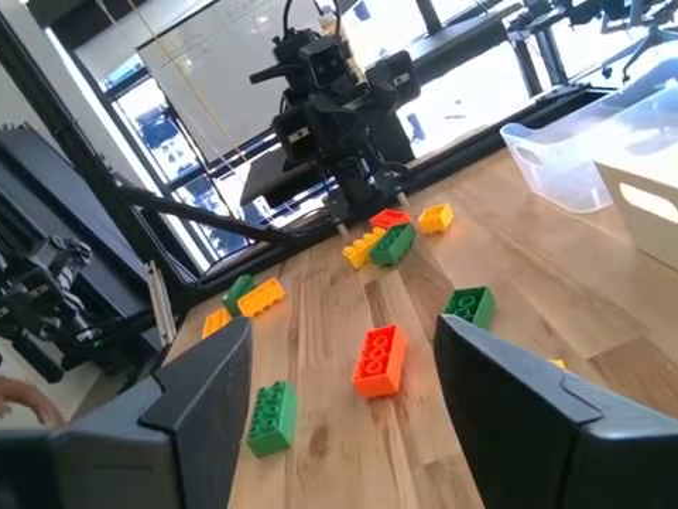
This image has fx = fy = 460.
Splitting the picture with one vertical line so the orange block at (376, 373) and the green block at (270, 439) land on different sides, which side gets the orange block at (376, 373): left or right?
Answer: right
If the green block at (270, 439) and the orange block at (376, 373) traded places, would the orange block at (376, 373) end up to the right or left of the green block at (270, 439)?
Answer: left
